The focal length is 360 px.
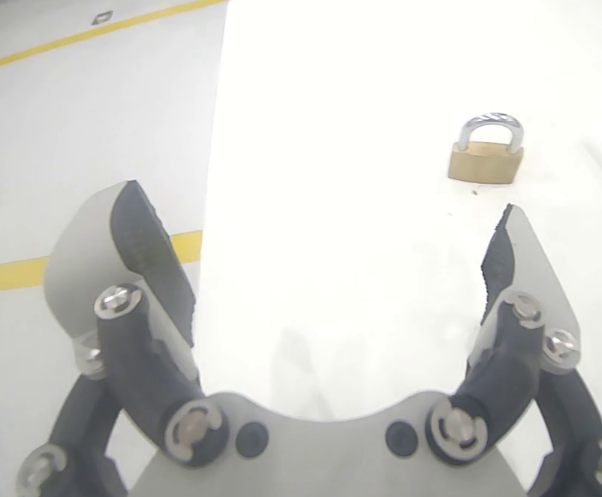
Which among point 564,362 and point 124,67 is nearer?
point 564,362

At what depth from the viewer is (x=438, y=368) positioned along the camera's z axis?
0.679 feet

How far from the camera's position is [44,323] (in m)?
1.222

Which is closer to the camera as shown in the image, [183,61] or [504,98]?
[504,98]

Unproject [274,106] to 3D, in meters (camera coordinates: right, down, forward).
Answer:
(-0.026, -0.132, 0.325)

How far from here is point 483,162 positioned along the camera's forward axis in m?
0.222

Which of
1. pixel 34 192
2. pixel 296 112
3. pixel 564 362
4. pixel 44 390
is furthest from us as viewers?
pixel 34 192

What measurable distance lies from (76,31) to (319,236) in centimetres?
252.9

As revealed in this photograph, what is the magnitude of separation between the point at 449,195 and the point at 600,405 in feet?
0.476

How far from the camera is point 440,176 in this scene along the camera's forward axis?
252 mm

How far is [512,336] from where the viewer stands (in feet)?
0.255

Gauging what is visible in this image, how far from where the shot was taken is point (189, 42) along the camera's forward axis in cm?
165.8

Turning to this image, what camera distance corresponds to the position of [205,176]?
1252 mm

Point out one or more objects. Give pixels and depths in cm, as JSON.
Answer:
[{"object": "lock", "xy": [488, 158], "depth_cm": 21.8}]

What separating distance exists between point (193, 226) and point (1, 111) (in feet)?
4.931

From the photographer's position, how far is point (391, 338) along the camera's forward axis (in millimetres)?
220

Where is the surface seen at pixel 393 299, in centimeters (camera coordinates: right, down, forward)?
(5.8, 3.2, 22.9)

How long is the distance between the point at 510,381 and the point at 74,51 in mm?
2496
